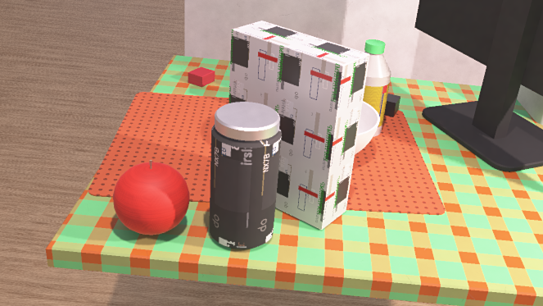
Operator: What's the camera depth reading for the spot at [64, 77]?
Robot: around 274.7 centimeters
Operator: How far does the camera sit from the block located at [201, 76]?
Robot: around 107.8 centimeters
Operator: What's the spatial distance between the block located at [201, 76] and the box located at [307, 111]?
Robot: around 44.0 centimeters
